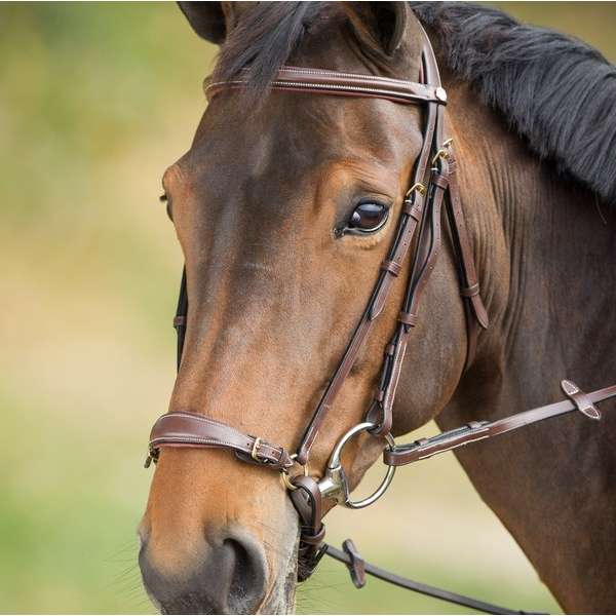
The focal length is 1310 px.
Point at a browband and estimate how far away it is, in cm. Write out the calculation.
Pixel: (340, 86)
Opposite edges: (206, 80), (445, 92)
Size in the image = √((445 − 206)² + (92 − 80)²) = 239 px
True size ≈ 25.0 cm
Depth = focal length × true size / size in the image = 1310 × 25.0 / 239 = 137.0 cm
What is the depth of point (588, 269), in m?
1.54
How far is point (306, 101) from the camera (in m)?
1.37
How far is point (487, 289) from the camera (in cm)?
149.7
